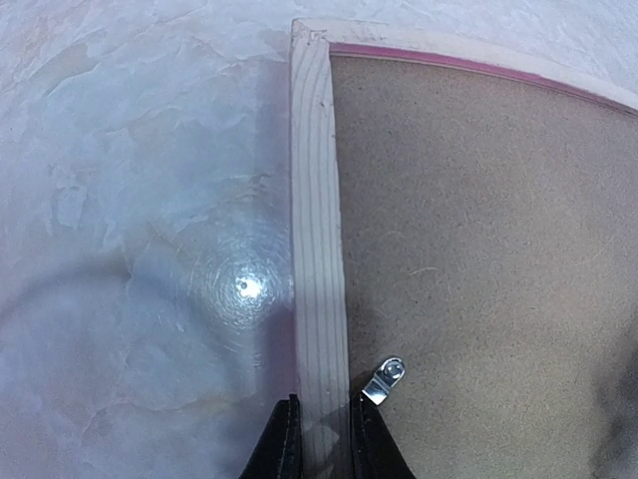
Give the depth of the metal clip seen at (388, 377) relative to the camera. (in cm)
=> 10.5
What's the depth of the spot at (94, 171) in this frame? (in cm)
=> 11.6
how far away is the spot at (249, 427) from the camera in this shot
(in cm)
=> 10.3
